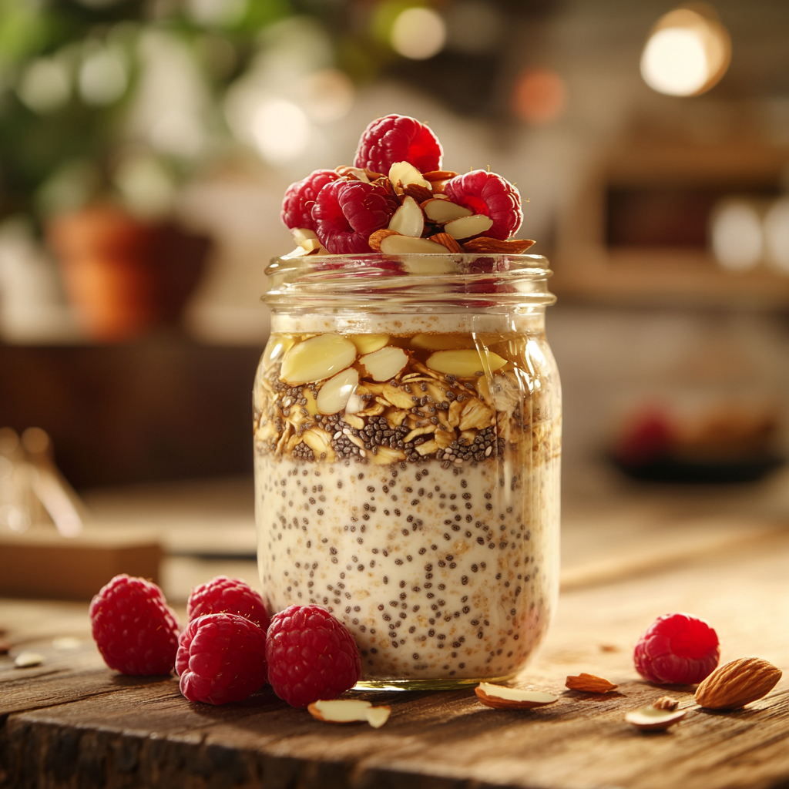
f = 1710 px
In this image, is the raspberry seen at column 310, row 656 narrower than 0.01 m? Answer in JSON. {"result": false}
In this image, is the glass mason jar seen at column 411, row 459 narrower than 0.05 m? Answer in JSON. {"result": false}
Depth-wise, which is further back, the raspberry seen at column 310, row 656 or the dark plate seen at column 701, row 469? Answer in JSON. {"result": "dark plate"}
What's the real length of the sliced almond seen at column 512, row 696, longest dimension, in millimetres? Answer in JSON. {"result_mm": 21}
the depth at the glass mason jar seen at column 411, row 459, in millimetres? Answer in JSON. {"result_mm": 444}
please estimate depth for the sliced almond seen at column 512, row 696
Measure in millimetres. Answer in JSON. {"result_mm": 436}
